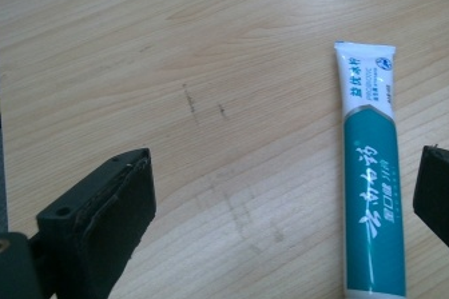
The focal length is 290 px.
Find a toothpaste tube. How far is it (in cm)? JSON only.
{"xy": [374, 256], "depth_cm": 14.8}
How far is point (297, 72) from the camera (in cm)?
23.3
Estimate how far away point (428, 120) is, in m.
0.204
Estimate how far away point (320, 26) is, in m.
0.251
